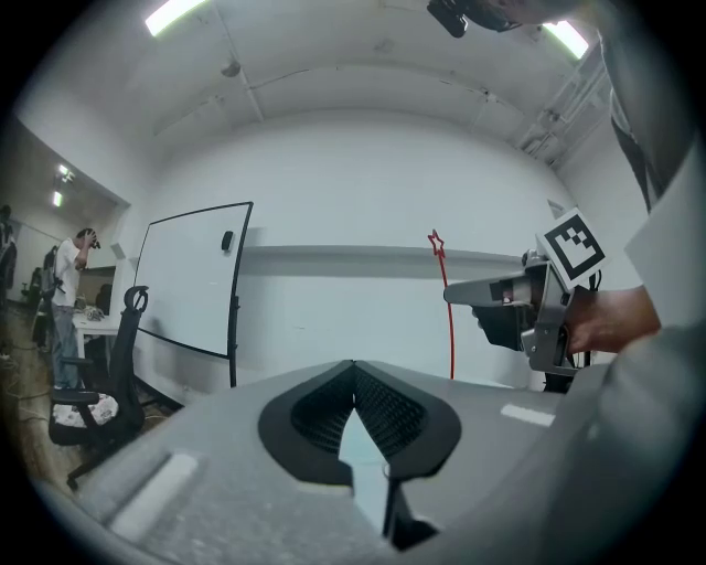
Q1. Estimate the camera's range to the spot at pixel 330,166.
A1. around 1141 millimetres

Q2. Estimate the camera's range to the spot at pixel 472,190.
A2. around 1100 millimetres

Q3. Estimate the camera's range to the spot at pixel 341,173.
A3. around 1121 millimetres

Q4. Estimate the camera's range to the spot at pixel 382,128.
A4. around 1254 millimetres

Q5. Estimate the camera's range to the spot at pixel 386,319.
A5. around 1060 millimetres

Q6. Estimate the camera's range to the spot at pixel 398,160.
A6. around 1152 millimetres

